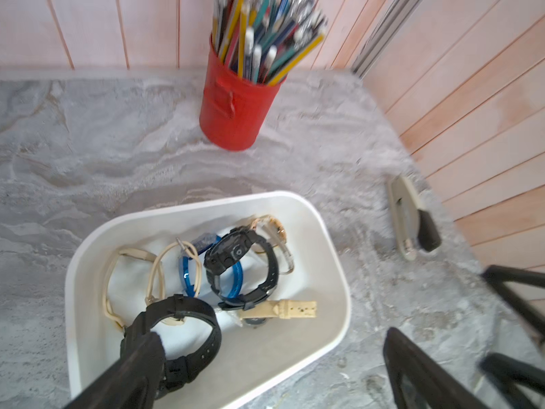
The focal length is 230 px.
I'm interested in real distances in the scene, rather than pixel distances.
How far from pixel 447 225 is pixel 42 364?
64.1 centimetres

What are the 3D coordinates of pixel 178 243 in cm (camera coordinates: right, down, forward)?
(-9.1, 3.5, 22.2)

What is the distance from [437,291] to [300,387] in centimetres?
29.6

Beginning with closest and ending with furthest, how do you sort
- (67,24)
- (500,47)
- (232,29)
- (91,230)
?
(232,29), (91,230), (67,24), (500,47)

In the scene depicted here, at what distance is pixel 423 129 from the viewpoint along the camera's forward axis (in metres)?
0.554

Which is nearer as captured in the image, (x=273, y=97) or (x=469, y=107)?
(x=273, y=97)

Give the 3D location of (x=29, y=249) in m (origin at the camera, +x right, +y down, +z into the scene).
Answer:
(-0.226, 0.039, 0.212)

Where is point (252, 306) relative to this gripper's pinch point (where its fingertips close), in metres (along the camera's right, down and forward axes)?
(-0.020, 0.043, 0.134)

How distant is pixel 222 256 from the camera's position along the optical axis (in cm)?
20.8

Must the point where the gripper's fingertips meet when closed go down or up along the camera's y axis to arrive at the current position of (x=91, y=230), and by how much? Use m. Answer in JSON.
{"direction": "up", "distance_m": 0.027}

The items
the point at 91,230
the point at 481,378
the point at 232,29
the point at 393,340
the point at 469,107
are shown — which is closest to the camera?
the point at 393,340

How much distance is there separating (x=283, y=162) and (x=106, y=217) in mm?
246

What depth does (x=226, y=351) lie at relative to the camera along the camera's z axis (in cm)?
23.5

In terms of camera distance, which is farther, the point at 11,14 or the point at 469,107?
the point at 469,107

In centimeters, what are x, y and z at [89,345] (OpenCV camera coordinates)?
(-13.9, 10.0, 17.2)

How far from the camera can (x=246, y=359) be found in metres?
0.235

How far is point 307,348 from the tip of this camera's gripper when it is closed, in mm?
158

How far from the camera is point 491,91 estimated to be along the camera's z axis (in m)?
0.449

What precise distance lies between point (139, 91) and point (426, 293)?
53.5 centimetres

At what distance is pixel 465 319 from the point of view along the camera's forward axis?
395 millimetres

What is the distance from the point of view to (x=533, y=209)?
0.446 metres

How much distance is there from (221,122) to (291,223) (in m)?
0.150

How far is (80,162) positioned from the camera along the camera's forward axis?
0.258 m

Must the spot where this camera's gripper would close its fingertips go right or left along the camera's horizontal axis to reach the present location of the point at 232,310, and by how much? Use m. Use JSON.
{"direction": "left", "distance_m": 0.039}

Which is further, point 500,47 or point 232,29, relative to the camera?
point 500,47

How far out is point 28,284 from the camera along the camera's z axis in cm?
20.3

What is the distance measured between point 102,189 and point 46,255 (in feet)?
0.250
